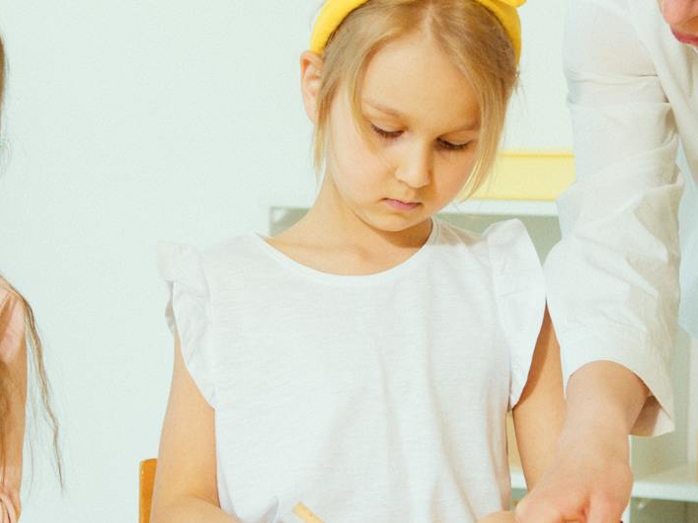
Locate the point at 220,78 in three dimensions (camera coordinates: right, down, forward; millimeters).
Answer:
(-280, -400, 3507)

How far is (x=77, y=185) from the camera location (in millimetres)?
3653

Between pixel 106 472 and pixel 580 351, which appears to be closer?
pixel 580 351

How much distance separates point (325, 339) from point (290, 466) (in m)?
0.12

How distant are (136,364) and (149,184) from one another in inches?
16.0

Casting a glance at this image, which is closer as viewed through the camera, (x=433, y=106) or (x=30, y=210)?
(x=433, y=106)

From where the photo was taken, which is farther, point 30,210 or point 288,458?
point 30,210

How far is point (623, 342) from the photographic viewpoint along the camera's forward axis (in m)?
1.37

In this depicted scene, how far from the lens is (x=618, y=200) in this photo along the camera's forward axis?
150 cm

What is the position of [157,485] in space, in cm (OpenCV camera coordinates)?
(-18, 21, 149)

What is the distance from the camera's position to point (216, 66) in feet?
11.5

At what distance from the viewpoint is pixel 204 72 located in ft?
11.6

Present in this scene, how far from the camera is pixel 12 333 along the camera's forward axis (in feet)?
5.18

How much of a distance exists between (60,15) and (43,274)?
23.4 inches

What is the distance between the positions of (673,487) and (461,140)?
1.33 m

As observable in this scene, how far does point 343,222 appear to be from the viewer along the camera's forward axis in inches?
61.5

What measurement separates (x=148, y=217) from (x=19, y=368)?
2023mm

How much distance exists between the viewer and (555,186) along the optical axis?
271 cm

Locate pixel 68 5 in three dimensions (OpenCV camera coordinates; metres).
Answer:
(-0.64, -0.58, 3.65)

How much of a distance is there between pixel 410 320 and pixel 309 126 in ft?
6.29

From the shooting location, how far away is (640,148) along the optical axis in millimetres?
1543
